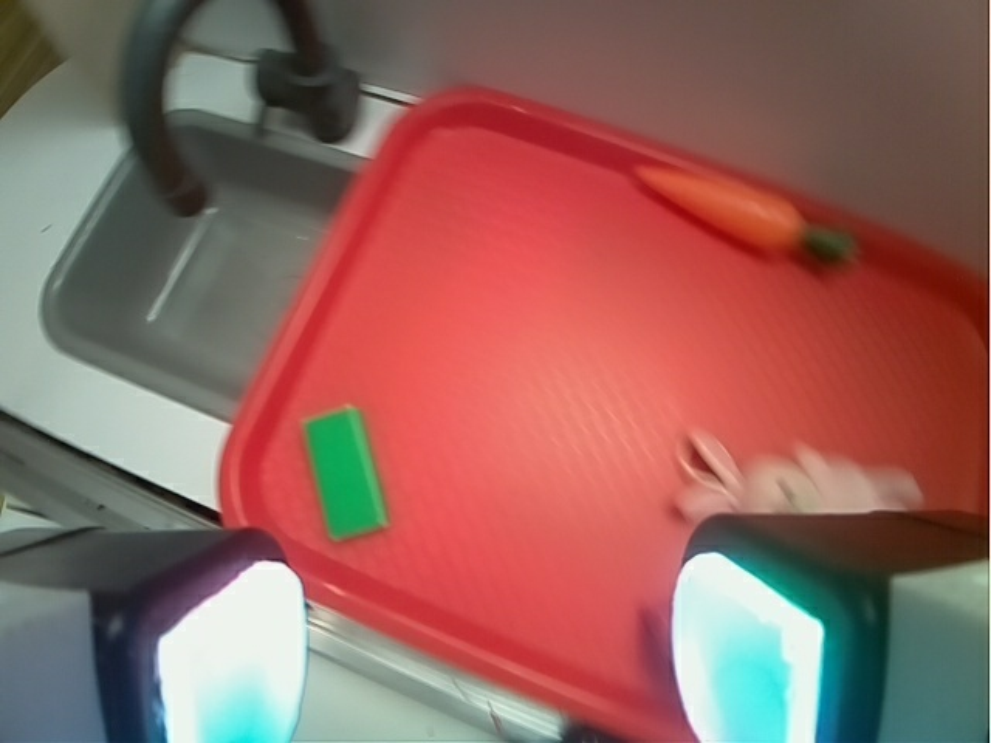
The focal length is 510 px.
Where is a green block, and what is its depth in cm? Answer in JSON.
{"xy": [342, 460], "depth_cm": 25.8}
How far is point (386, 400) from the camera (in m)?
0.274
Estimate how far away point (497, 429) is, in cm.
26.8
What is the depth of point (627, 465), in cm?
26.2
